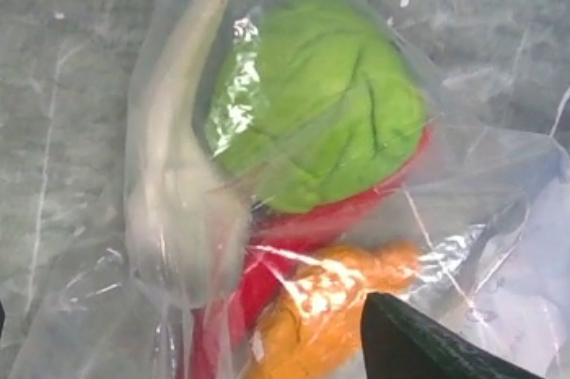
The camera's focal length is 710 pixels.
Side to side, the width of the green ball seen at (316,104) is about 6.5 centimetres.
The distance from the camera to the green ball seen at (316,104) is 20.6 centimetres.
